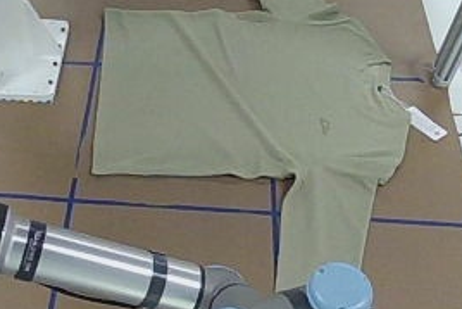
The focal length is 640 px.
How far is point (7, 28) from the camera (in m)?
1.350
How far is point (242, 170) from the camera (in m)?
1.295
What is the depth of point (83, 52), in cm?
150.6
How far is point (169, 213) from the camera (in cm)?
123.2
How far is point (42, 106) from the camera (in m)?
1.401
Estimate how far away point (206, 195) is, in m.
1.262
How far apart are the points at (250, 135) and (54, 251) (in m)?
0.691
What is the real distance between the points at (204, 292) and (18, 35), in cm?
82.1
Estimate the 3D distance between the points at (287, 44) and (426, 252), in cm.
61.5
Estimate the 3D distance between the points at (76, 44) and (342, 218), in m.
0.751
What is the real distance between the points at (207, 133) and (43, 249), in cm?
66.0
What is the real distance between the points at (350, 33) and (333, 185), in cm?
48.7
